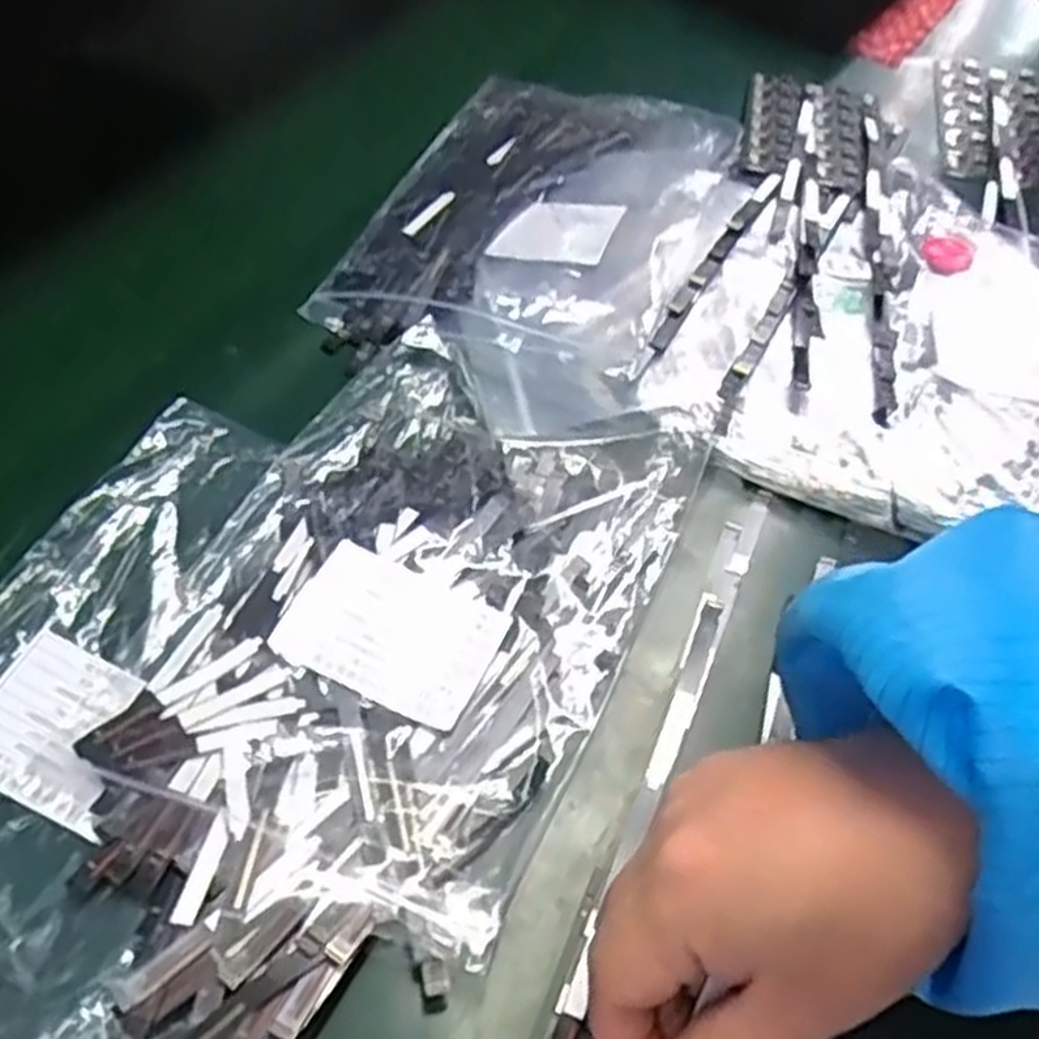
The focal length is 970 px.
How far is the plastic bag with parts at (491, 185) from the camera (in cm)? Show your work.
Edge pixels: (632, 96), (507, 432)
Physical span: about 17.7 cm
Span in pixels = sqrt((632 - 507)^2 + (432 - 96)^2) = 358 px
Depth = focal length * physical span / span in pixels = 970 * 17.7 / 358 = 48.0 cm
